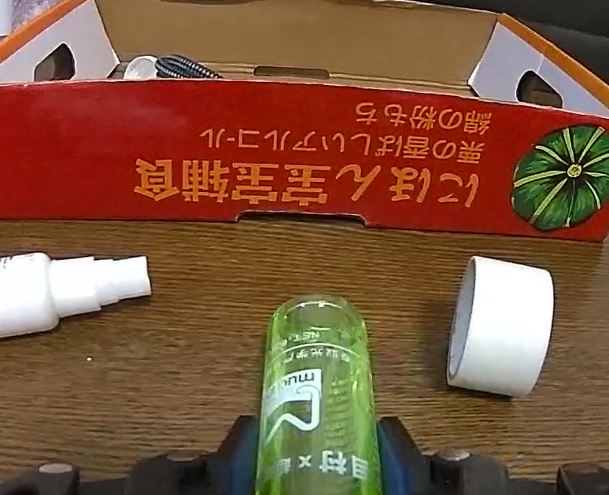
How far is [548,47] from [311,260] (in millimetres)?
234

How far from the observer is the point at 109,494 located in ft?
0.300

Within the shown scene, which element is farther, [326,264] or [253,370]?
[326,264]

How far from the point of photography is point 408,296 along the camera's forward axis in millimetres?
237

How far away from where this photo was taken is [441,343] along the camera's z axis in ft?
0.705

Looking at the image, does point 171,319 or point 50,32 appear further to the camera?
point 50,32

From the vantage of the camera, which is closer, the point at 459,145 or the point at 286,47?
the point at 459,145

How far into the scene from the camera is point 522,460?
0.171 meters

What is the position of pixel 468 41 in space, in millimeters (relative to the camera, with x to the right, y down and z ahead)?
(130, -168, 441)

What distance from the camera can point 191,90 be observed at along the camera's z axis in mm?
227

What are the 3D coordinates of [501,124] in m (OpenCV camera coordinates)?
(0.085, -0.054, 0.242)

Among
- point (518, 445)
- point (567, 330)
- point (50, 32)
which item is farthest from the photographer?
point (50, 32)

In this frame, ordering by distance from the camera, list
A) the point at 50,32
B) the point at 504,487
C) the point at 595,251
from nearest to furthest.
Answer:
the point at 504,487
the point at 595,251
the point at 50,32

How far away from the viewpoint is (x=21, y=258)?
0.193 m

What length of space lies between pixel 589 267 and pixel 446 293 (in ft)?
0.281

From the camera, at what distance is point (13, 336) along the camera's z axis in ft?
0.655

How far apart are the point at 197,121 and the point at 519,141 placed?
0.140m

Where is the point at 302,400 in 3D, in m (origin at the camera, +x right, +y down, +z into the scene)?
(-0.001, 0.037, 0.139)

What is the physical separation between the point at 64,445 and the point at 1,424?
0.025m

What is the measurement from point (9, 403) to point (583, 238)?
0.273 m

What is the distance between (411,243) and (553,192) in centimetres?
7.5

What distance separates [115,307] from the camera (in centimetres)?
21.8

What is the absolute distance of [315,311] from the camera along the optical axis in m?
0.160
